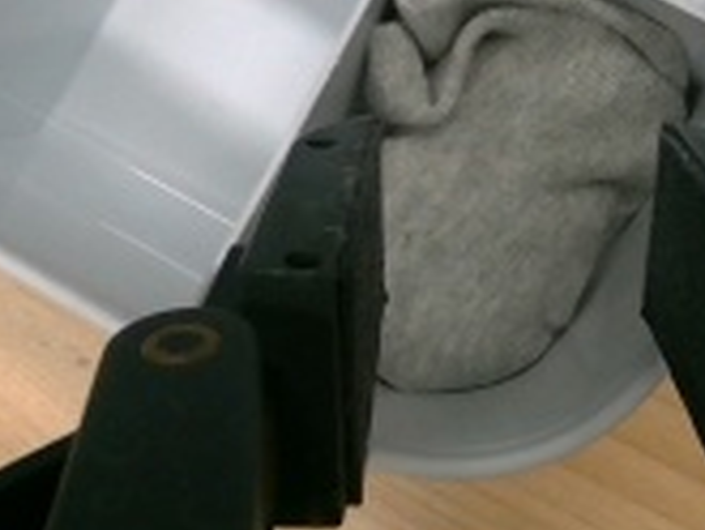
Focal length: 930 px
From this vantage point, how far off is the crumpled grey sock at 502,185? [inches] 6.3 in, roughly.
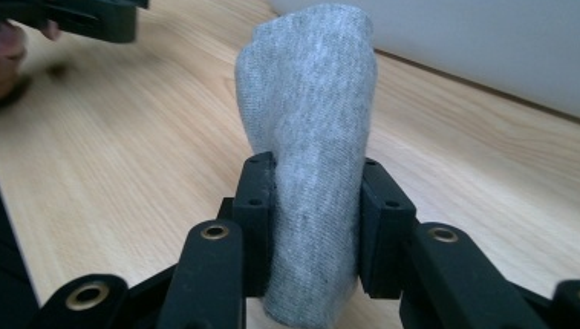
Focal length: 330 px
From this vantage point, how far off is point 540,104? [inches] 5.8 in, roughly.
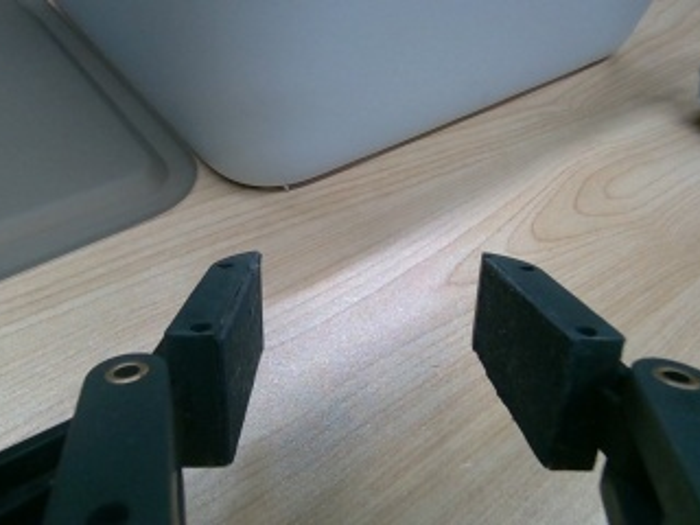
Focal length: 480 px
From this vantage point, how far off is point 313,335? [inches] 5.6 in, roughly.
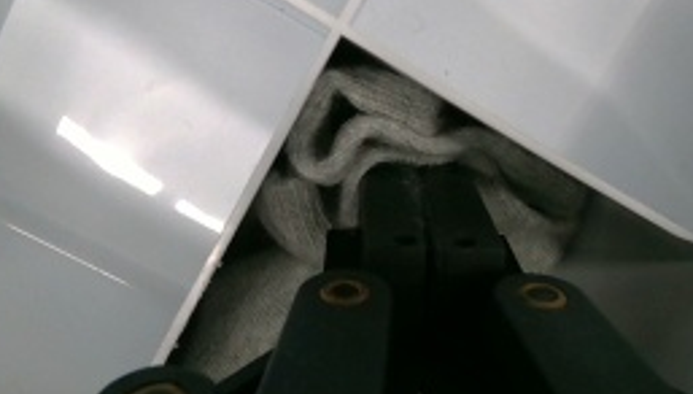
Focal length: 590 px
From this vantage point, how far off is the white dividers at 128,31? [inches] 4.7 in, roughly.
